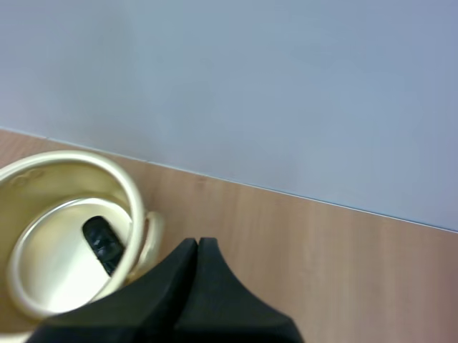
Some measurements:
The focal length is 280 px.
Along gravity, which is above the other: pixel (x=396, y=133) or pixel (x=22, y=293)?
pixel (x=396, y=133)

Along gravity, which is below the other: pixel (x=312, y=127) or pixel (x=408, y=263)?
pixel (x=408, y=263)

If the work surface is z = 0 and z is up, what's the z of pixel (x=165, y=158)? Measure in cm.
2.0

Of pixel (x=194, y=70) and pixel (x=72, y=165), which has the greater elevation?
pixel (x=194, y=70)

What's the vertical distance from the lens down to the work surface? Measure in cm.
29.9

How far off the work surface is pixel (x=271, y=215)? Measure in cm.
0.0

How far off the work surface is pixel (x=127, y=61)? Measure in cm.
15.9

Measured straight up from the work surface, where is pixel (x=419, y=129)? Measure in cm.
14.6

